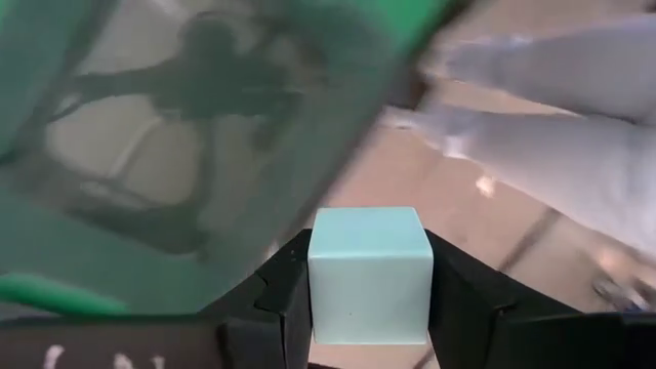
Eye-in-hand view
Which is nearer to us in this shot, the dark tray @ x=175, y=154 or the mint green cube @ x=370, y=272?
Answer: mint green cube
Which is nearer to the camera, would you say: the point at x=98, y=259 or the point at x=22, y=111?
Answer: point at x=22, y=111
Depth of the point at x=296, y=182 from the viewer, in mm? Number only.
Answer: 264
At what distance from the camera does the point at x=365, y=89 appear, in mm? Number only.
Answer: 252
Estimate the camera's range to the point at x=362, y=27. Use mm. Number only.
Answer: 231
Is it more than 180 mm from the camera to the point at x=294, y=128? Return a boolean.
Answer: true
